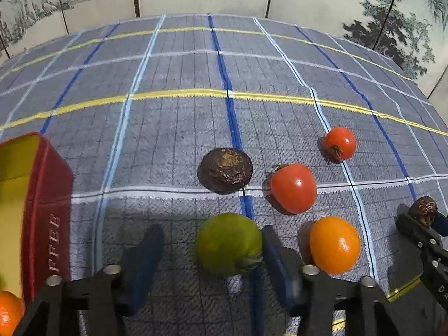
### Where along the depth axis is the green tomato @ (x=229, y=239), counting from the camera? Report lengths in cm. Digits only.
9.9

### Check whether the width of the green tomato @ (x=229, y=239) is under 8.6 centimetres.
Yes

